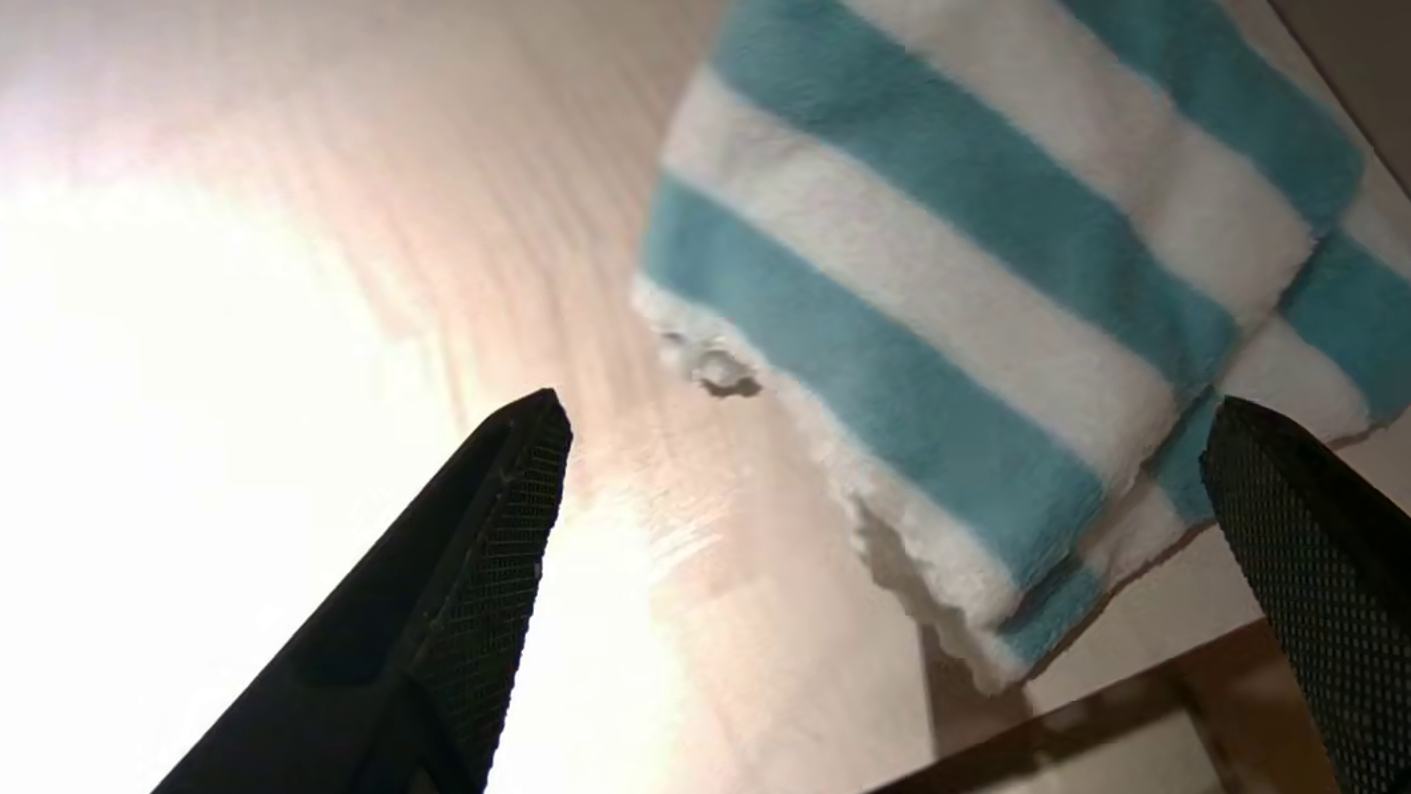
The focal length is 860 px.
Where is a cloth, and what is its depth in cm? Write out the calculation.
Pixel: (980, 308)
Endpoints: (812, 452), (1250, 27)
Apparent span = √((1250 − 812)² + (452 − 27)²) = 610 px
Actual span ≈ 15.9 cm
Distance from the camera = focal length × actual span / apparent span = 860 × 15.9 / 610 = 22.4 cm
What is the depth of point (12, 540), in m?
0.317
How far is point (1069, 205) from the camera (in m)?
0.215
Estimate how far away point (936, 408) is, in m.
0.207
